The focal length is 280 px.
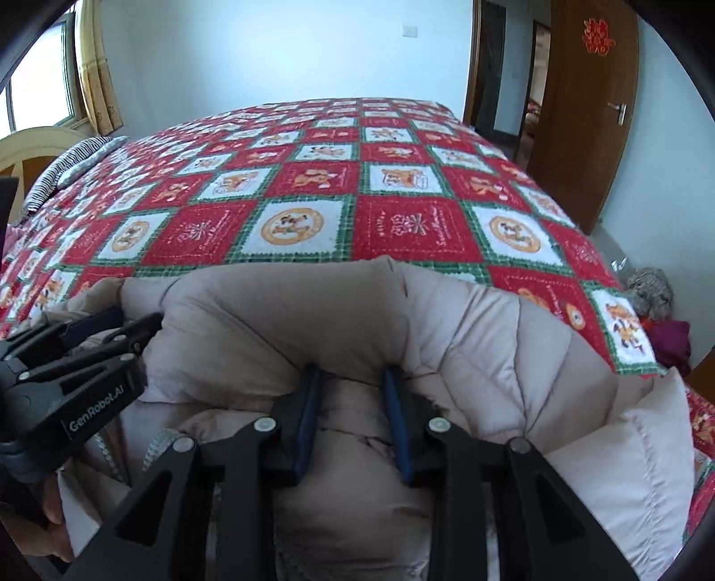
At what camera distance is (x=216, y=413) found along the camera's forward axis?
9.7cm

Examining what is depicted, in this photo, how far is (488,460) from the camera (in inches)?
2.39

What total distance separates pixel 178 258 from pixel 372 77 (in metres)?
1.831

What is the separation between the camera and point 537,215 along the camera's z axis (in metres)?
0.225

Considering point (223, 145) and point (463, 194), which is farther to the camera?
point (223, 145)

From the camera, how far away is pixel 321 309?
0.114 metres

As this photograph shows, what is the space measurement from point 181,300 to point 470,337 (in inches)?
5.31

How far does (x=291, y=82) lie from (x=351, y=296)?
1909mm

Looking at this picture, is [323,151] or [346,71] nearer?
[323,151]

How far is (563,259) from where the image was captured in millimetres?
181

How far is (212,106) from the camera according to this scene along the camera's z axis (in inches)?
53.05

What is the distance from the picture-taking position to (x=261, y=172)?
282 millimetres

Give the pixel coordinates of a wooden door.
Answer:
[581,116]

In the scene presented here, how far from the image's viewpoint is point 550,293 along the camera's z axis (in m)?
0.156

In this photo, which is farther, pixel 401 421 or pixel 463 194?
pixel 463 194

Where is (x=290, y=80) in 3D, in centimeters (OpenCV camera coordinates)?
(-38.7, -145.6, 129.5)

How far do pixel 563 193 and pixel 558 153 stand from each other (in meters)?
0.341

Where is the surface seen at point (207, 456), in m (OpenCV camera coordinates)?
(-0.040, 0.042, 0.061)
